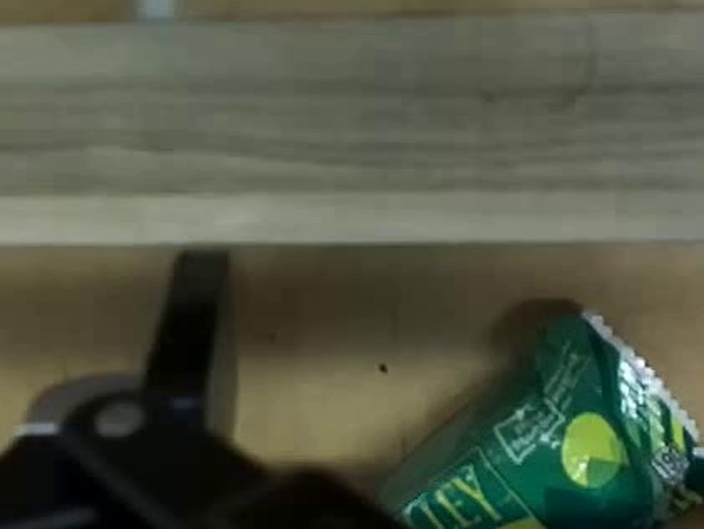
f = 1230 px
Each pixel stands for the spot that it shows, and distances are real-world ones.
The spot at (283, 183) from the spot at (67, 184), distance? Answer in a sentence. It comes to 2.3cm.
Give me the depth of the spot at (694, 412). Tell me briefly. Somewhere near 26.0cm.
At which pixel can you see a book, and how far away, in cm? This photo doesn't show any book.
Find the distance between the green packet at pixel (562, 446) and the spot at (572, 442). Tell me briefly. Approximately 0.2cm.
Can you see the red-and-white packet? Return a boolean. False
